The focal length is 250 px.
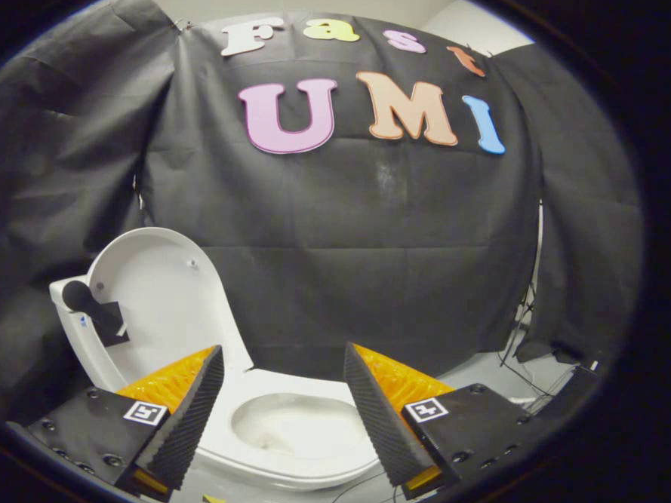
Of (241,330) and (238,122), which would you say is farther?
(241,330)

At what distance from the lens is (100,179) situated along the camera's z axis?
408mm

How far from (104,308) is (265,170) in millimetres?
589

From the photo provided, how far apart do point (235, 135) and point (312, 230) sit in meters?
0.423

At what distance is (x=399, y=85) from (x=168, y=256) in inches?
35.39

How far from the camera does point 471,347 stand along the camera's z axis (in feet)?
2.846

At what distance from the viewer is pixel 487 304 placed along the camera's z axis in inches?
32.77

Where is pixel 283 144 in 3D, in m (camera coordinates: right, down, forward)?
(-0.140, -0.365, 0.656)

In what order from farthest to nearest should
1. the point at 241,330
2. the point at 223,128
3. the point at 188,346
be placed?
the point at 241,330
the point at 223,128
the point at 188,346

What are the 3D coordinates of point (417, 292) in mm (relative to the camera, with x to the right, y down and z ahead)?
(270, 148, 769)

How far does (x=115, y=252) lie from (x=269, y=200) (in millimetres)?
474

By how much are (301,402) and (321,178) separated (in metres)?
0.646

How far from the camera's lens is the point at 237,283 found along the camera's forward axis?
2.345ft

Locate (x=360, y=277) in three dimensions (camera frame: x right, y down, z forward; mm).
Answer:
(77, 88, 741)

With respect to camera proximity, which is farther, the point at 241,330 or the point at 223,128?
the point at 241,330

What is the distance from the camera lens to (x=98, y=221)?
412 millimetres

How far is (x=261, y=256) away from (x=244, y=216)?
0.149m

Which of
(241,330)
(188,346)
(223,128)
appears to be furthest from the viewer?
(241,330)

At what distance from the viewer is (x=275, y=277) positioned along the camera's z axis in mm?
723

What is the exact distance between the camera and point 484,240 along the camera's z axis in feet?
2.543

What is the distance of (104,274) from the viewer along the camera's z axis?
0.244 m

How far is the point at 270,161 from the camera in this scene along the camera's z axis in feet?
2.183
